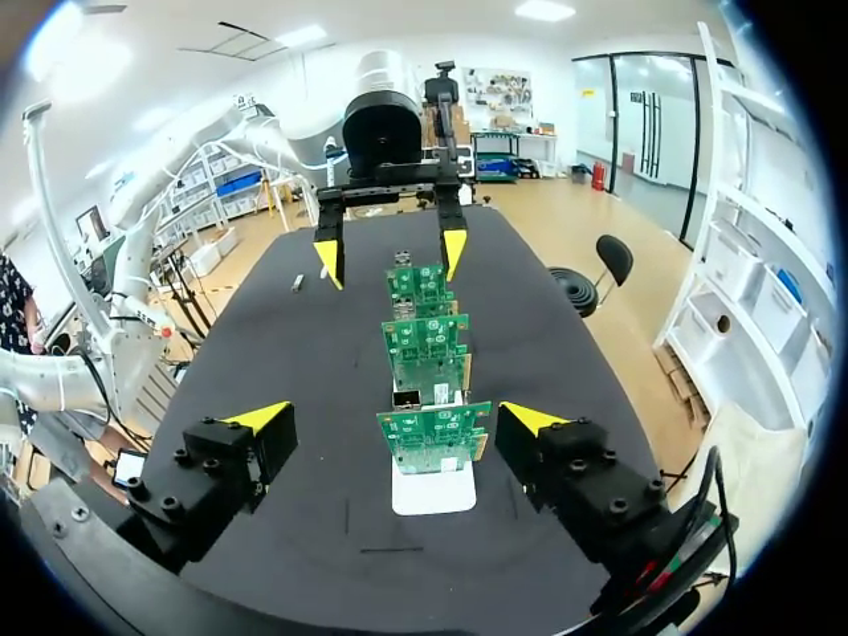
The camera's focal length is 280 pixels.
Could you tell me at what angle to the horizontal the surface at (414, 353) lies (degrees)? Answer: 89 deg
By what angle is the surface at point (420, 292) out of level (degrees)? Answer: 87 deg
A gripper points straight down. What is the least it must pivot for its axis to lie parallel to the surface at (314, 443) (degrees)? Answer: 90 deg
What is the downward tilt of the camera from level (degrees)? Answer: 41 deg
